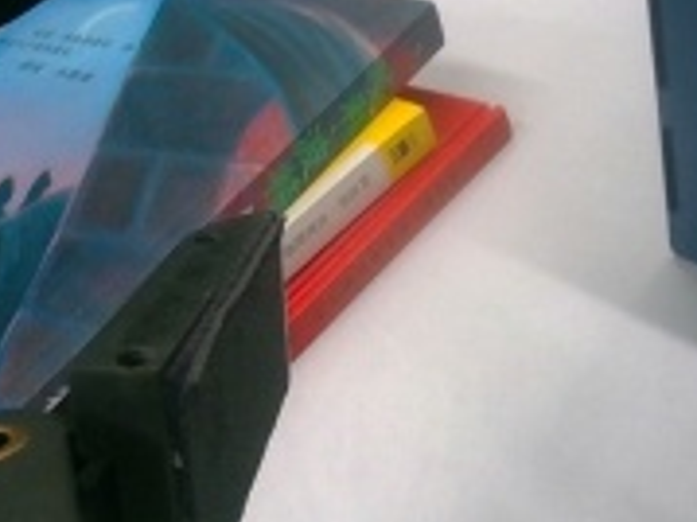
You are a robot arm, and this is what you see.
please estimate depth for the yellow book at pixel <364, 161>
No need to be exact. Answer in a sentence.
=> Seen from the camera, the yellow book at pixel <364, 161> lies at a depth of 23 centimeters.
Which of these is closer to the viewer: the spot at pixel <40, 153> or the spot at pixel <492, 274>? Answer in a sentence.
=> Of the spot at pixel <492, 274> and the spot at pixel <40, 153>, the one nearer the lens is the spot at pixel <492, 274>.
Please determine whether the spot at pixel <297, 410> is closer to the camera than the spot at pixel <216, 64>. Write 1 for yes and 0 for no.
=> 1
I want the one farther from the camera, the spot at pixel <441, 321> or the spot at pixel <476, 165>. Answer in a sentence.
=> Of the spot at pixel <441, 321> and the spot at pixel <476, 165>, the more remote from the camera is the spot at pixel <476, 165>.
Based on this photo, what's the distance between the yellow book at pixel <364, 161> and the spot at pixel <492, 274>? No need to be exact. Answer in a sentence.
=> As the crow flies, the yellow book at pixel <364, 161> to the spot at pixel <492, 274> is 5 centimeters.
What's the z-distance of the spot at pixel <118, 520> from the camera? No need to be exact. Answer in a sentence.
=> In this image, the depth of the spot at pixel <118, 520> is roughly 7 centimeters.
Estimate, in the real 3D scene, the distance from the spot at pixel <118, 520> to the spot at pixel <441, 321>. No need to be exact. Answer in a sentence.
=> The straight-line distance between the spot at pixel <118, 520> and the spot at pixel <441, 321> is 15 centimeters.
